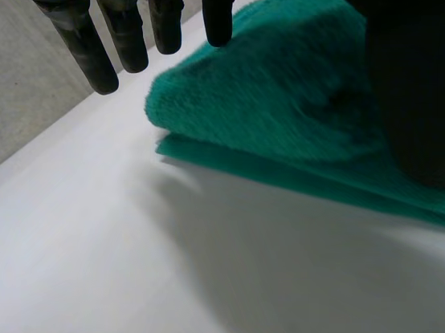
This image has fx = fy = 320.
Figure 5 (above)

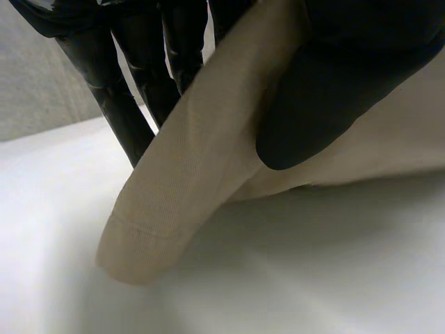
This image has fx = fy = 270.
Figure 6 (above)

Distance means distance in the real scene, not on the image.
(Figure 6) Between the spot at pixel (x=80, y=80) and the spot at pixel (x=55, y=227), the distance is 17.8 inches.
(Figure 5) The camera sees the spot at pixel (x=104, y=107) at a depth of 17.6 inches.
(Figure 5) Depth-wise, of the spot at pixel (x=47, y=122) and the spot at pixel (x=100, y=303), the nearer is the spot at pixel (x=100, y=303).
